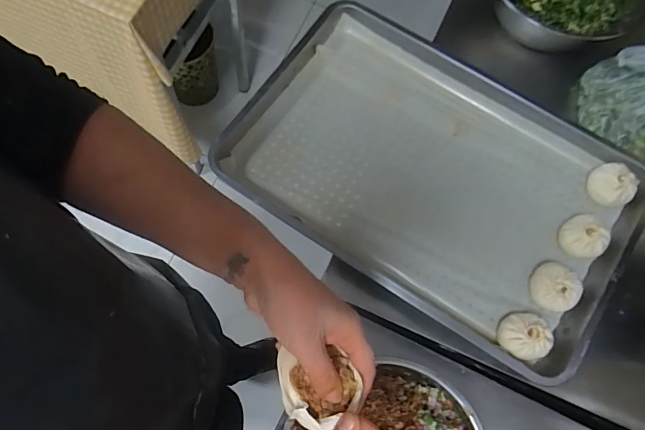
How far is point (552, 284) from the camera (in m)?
0.620
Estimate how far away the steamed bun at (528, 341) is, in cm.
61.2
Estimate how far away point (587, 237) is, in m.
0.635
